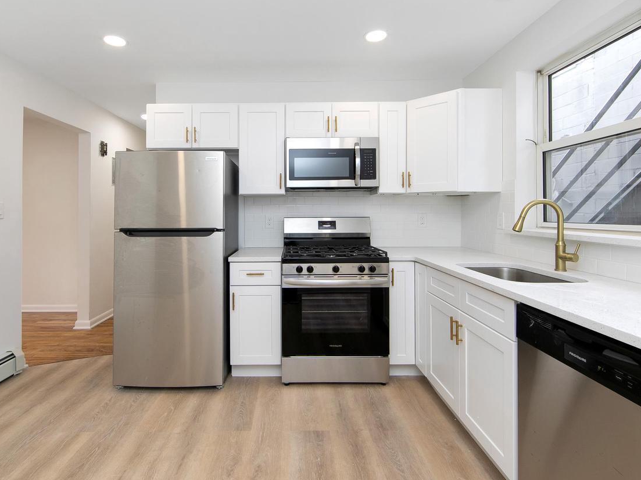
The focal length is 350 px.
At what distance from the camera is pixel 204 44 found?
245cm

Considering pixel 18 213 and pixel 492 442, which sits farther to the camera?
pixel 18 213

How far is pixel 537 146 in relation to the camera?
239 cm

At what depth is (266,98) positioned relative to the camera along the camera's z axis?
3164 millimetres

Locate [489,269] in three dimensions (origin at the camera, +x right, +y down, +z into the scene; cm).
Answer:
(109, 19, 229)

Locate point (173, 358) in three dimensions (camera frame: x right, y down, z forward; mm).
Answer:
(-1025, 827, 2458)

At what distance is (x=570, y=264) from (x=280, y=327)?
1.88 meters

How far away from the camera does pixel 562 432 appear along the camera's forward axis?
47.2 inches

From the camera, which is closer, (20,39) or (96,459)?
(96,459)

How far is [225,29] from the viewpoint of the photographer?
88.3 inches

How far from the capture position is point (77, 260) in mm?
4272

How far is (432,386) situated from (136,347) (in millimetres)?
2045

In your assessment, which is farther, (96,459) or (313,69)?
(313,69)

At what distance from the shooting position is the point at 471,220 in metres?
3.09

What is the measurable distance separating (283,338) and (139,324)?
3.30 ft

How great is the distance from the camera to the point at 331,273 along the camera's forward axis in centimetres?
249

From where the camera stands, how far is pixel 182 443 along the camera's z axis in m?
1.91

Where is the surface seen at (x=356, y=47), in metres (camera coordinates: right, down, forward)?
(0.26, -1.40, 2.51)

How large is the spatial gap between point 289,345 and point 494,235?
1.77 m

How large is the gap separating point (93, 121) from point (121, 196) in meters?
1.97

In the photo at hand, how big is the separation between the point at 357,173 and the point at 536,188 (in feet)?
4.14

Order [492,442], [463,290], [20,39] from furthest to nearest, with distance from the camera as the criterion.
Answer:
[20,39] → [463,290] → [492,442]

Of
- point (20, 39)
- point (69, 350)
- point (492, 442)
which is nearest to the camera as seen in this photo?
point (492, 442)
